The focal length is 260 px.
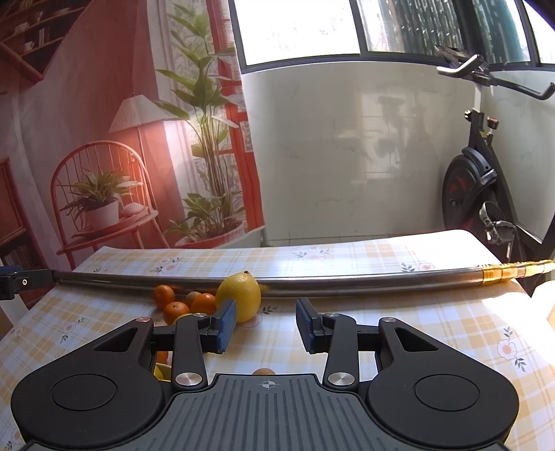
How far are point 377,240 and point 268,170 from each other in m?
0.991

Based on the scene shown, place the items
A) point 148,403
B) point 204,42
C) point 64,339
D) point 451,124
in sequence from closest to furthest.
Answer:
point 148,403
point 64,339
point 204,42
point 451,124

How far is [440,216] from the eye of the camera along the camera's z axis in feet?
4.129

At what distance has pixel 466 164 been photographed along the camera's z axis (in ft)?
2.733

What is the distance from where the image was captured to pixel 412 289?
0.965 feet

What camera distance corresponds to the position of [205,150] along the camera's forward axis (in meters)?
1.016

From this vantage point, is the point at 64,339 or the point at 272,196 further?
the point at 272,196

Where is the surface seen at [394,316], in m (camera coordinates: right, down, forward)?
(0.155, 0.089, 0.277)

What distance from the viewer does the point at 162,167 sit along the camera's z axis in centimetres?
93.6

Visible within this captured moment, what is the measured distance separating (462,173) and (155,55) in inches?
54.31

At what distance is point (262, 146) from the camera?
1.294 m

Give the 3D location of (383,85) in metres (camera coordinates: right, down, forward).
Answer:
(0.585, -0.790, 1.029)

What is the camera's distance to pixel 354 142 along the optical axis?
1210 millimetres

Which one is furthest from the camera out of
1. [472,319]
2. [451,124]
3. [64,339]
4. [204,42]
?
[451,124]

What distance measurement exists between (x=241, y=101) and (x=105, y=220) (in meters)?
0.762

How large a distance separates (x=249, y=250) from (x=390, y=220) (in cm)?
114.7

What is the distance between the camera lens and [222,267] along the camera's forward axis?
447 mm

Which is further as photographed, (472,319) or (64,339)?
(64,339)

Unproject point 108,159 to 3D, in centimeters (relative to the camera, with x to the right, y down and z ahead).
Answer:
(-58.8, -30.8, 79.8)

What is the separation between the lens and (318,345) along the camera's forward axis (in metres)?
0.095

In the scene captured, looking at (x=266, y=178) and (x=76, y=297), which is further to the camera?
(x=266, y=178)

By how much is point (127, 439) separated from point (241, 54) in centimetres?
158.6

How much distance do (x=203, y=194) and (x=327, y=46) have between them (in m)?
1.056
